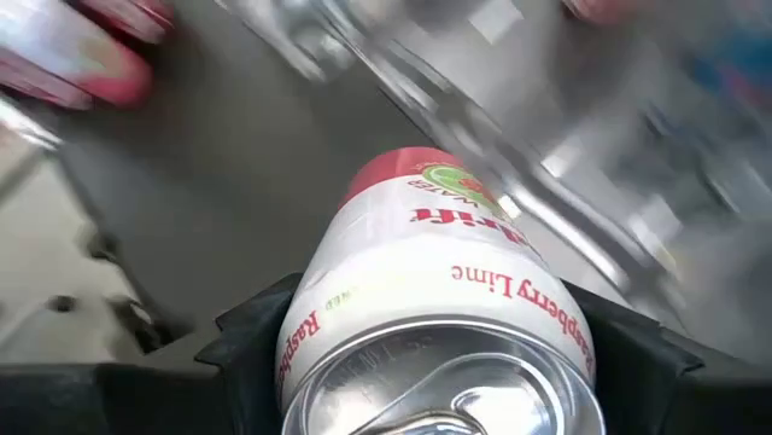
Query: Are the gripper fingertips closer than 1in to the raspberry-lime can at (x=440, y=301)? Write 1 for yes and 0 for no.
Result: 0
